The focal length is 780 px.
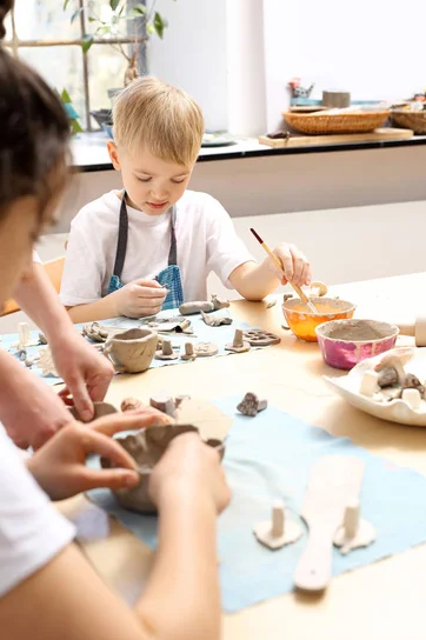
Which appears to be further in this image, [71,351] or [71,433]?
[71,351]

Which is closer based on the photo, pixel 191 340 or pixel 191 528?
pixel 191 528

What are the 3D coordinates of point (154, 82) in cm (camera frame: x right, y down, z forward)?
(-13, -52, 172)

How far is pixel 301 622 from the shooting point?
64cm

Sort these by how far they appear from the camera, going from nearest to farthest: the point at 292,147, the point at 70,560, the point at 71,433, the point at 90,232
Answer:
the point at 70,560 < the point at 71,433 < the point at 90,232 < the point at 292,147

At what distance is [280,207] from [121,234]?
1267 mm

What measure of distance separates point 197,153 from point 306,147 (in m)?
1.23

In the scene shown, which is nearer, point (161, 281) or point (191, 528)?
point (191, 528)

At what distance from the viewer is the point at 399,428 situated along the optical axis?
3.30ft

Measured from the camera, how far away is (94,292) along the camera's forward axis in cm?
178

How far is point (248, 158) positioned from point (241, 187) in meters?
0.12

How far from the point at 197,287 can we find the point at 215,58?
130 centimetres

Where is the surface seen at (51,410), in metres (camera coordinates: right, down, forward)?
(-0.19, 0.10, 0.91)

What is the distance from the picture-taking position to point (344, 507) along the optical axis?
785 millimetres

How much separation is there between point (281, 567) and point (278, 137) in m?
2.32

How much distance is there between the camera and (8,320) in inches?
96.7

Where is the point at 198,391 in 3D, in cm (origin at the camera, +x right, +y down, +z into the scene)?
(-2, 10, 115)

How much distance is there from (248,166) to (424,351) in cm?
180

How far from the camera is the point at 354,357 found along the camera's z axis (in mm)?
1218

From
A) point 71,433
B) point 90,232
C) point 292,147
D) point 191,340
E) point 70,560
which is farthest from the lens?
point 292,147

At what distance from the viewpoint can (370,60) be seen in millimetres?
3160

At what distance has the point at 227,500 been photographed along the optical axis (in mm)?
748

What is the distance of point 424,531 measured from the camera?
76cm
